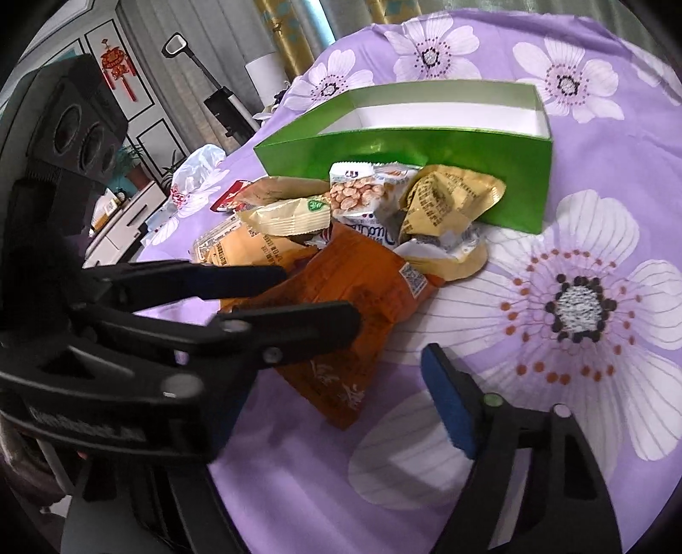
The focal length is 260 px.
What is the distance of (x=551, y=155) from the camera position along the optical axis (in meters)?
0.096

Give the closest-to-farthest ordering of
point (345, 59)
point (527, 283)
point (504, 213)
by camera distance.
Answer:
point (527, 283), point (504, 213), point (345, 59)

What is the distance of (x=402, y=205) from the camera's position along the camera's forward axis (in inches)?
5.99

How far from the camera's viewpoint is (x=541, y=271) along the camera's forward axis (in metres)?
0.123

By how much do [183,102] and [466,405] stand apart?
2.358 meters

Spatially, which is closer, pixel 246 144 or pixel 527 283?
pixel 527 283

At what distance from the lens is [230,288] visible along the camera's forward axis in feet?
0.434

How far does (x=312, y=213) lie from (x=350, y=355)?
0.099m

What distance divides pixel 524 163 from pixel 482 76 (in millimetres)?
447

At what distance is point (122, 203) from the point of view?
4.861ft

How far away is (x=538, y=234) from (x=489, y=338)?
8.8 centimetres

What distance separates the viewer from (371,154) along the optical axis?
0.569ft

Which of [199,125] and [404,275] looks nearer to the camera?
[404,275]

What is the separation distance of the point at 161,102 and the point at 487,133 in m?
2.630

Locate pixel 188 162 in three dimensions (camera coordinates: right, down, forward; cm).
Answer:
(-51.8, -39.2, 70.7)

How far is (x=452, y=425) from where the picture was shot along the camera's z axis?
73 mm

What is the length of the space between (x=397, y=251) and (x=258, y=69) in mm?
1225

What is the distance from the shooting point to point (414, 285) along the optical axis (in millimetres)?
121

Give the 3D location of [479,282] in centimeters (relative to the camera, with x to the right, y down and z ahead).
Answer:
(7.9, 0.2, 13.5)

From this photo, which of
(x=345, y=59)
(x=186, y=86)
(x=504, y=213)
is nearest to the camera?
(x=504, y=213)

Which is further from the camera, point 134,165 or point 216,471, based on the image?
point 134,165

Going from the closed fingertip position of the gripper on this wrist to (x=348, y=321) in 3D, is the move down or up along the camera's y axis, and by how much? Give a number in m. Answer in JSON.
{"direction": "up", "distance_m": 0.021}

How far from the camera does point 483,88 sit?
213 mm

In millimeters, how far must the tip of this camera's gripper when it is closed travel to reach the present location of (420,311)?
46

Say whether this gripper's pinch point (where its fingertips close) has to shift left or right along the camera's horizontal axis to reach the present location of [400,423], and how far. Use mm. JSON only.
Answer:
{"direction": "right", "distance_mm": 25}

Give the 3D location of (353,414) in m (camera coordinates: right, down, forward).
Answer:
(0.005, 0.062, 0.107)

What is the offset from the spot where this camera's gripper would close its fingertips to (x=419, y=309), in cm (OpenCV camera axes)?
(4.1, -2.0, 0.9)
